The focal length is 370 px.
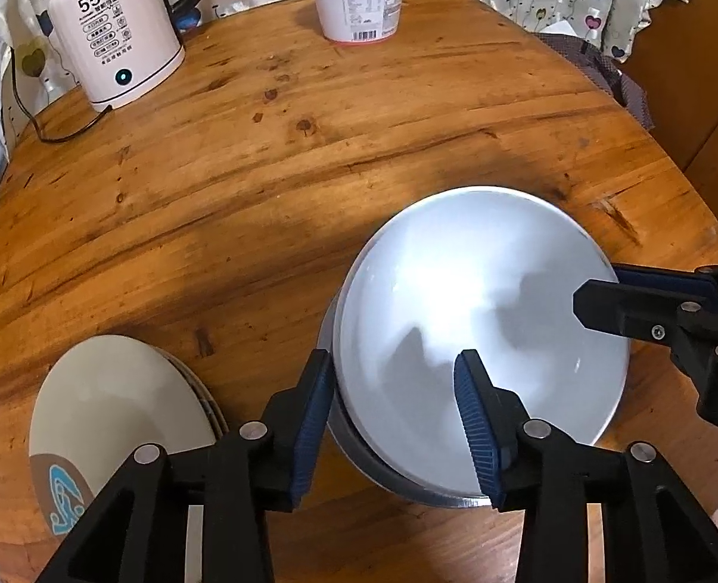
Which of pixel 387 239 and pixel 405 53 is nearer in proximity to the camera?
pixel 387 239

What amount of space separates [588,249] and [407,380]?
8.9 cm

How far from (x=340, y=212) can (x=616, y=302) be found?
17.7cm

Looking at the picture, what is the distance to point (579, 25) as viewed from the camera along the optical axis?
601mm

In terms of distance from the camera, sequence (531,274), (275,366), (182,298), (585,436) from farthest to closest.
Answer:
1. (182,298)
2. (275,366)
3. (531,274)
4. (585,436)

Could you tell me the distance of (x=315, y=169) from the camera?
0.26 meters

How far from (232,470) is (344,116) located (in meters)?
0.28

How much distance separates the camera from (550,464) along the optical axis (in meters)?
0.06

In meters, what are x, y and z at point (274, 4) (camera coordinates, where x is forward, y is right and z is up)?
(0.423, -0.142, 0.434)

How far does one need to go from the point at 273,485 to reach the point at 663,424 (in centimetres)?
23.2

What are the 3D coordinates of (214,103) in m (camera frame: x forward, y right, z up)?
(0.306, -0.147, 0.180)

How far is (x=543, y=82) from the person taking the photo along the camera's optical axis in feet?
0.97

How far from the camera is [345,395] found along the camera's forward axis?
0.11 m

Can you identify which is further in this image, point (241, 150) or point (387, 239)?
point (241, 150)

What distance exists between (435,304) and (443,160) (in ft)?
0.48

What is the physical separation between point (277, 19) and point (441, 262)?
45.7 centimetres

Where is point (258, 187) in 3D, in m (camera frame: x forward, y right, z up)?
(0.253, -0.074, 0.075)

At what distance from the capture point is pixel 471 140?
260 millimetres

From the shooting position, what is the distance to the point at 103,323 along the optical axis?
0.21 metres

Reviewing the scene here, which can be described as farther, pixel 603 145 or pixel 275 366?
pixel 603 145

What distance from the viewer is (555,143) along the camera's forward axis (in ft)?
0.84

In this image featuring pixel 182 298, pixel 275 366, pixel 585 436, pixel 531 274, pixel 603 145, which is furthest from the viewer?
pixel 603 145

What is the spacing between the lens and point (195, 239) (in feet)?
0.78
